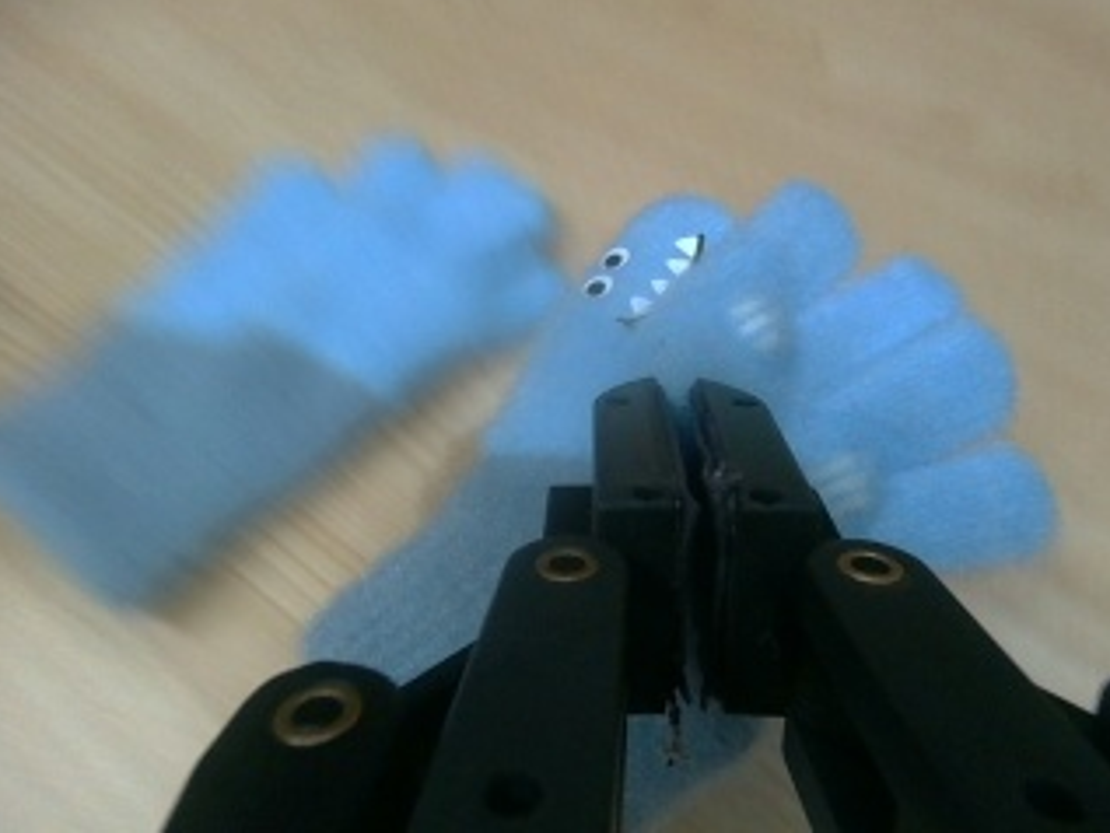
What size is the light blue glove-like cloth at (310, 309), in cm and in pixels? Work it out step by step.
True size ≈ 12.8 cm
Opposite edges: (20, 519), (502, 171)
Apparent size = √((502 - 20)² + (519 - 171)²) = 594 px
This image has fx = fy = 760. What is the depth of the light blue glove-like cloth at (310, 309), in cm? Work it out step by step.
Depth = focal length · true size / apparent size = 760 · 12.8 / 594 = 16.4 cm
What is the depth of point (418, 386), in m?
0.167
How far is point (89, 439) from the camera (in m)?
0.151
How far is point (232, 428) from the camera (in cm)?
15.4
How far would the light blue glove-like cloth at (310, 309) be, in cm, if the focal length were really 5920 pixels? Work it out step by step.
Depth = focal length · true size / apparent size = 5920 · 12.8 / 594 = 127.6 cm
